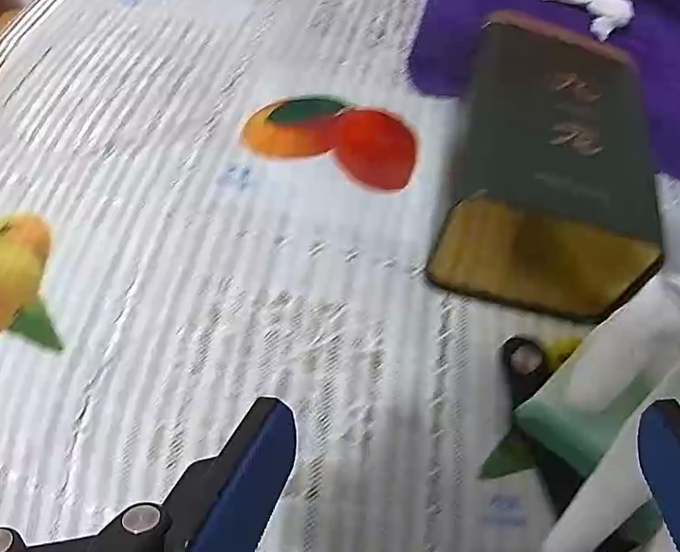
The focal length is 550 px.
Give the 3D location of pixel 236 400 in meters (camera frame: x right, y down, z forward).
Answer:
(-0.037, 0.043, 0.188)

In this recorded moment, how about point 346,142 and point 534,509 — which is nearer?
point 534,509

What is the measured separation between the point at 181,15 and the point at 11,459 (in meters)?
0.253

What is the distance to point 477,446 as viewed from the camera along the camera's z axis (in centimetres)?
18.5

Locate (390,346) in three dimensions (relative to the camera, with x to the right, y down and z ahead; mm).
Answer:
(18, 26, 204)

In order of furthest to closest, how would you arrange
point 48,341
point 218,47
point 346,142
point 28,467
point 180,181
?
point 218,47 → point 346,142 → point 180,181 → point 48,341 → point 28,467

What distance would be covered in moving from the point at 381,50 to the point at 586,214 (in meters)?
0.178

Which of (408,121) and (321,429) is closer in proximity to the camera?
(321,429)

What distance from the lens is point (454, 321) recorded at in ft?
0.694

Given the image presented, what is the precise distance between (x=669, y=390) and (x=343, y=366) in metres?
0.119

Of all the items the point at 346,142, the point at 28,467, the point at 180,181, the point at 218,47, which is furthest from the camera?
the point at 218,47

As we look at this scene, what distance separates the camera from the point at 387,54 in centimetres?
29.4

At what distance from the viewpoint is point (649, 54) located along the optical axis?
13.04 inches

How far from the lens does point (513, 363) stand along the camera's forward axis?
201mm

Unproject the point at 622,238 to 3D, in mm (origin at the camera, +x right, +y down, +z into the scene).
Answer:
(92, -12, 165)

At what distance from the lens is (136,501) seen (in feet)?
0.543

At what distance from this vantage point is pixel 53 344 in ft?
0.624

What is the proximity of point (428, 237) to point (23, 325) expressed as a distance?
172 millimetres

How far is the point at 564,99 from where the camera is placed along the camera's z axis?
19.4 centimetres

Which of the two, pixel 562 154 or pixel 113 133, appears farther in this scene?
pixel 113 133

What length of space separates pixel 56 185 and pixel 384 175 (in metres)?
0.153

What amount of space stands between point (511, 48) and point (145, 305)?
0.180m

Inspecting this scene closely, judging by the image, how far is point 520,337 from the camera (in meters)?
0.207
